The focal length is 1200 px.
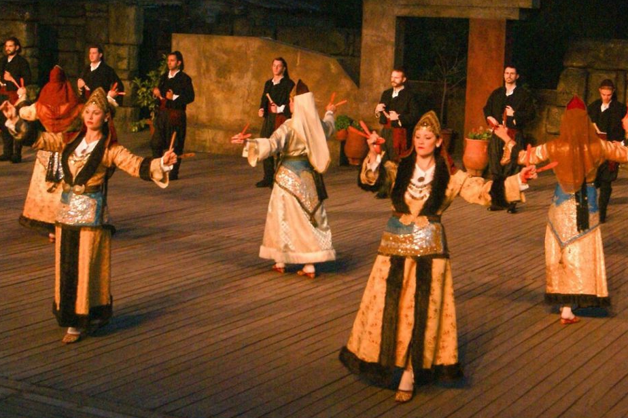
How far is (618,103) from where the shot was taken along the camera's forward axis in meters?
13.1

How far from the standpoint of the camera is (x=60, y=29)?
2066 cm

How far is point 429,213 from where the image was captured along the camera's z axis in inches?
278

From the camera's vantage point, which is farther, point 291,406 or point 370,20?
point 370,20

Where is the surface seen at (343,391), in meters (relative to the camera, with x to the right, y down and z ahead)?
(0.17, 1.06, 7.06)

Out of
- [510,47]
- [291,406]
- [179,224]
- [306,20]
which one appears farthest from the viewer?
[306,20]

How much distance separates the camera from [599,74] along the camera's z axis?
16884mm

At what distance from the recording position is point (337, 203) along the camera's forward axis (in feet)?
45.1

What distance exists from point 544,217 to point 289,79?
12.3 ft

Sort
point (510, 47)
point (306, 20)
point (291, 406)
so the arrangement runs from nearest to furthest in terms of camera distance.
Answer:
point (291, 406) → point (510, 47) → point (306, 20)

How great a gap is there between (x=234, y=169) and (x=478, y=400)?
9860 mm

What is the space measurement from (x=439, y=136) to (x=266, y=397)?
184 centimetres

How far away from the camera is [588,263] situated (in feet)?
28.5

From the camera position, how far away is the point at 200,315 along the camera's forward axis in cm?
865

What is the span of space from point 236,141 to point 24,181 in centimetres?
660

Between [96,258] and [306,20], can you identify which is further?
[306,20]

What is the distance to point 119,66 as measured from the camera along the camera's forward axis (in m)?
19.5

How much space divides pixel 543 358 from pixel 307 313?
183 centimetres

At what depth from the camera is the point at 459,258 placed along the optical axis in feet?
35.7

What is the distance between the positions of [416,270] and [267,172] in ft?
26.4

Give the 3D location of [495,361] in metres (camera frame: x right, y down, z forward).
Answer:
(1.16, 0.98, 7.73)

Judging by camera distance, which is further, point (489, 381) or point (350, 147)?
point (350, 147)

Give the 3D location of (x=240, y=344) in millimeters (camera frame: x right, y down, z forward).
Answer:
(-485, 890, 7926)
